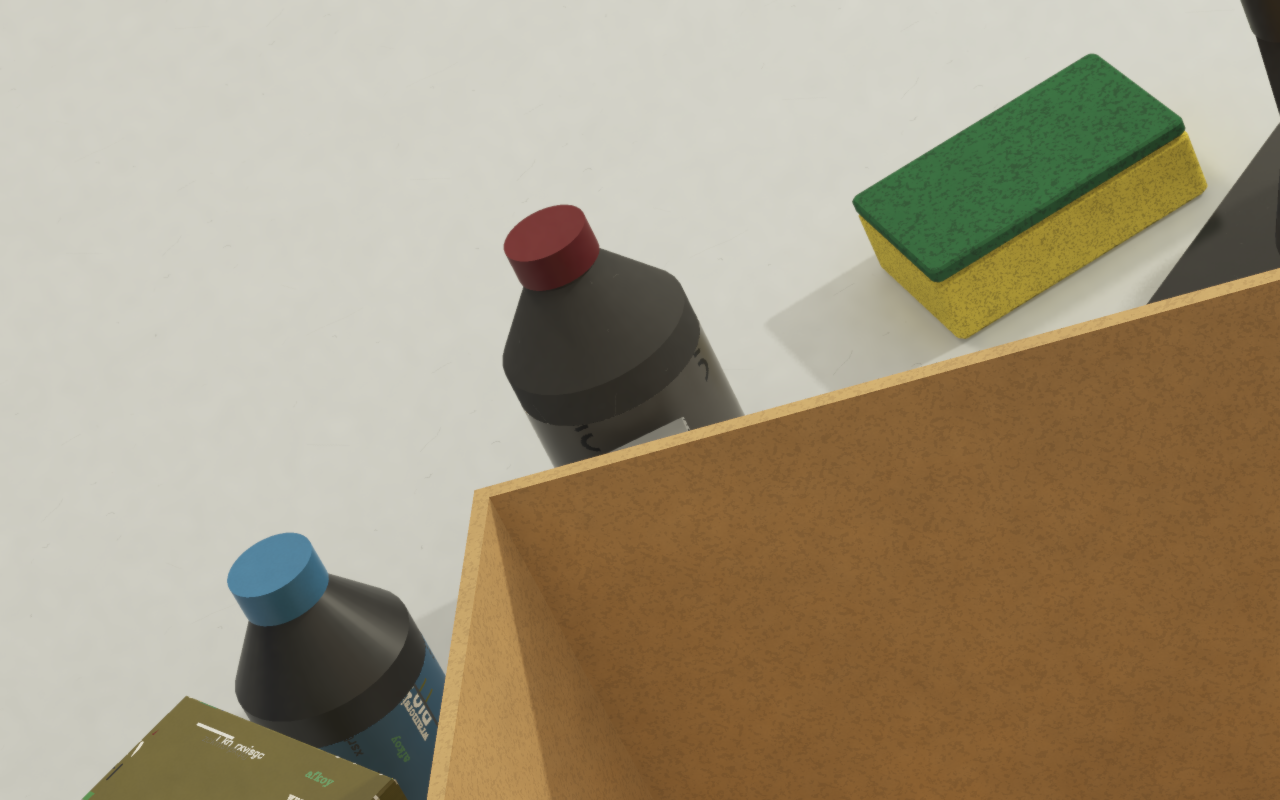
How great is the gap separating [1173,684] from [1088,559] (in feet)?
0.173

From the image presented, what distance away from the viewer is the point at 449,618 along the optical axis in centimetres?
145.4

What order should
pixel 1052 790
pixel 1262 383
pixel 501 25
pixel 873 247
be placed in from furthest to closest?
1. pixel 501 25
2. pixel 873 247
3. pixel 1052 790
4. pixel 1262 383

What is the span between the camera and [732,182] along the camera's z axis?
5.268 feet

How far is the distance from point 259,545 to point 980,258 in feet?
1.003

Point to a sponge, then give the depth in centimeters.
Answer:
(1030, 194), 145.6 centimeters

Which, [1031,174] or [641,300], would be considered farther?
[1031,174]

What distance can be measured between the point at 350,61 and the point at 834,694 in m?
0.726

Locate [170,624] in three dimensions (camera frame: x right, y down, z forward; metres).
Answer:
(-0.178, 0.085, 1.520)

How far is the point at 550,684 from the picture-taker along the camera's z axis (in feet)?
3.663

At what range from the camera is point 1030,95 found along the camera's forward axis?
1506 mm

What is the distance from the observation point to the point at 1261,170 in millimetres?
1458

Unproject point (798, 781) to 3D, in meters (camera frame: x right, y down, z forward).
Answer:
(0.046, 0.111, 1.168)

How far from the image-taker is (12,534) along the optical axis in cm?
161.2

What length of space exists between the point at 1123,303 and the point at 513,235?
0.233 meters

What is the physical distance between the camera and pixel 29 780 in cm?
147.8

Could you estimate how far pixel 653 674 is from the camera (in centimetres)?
114.6

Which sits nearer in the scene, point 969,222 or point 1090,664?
point 1090,664
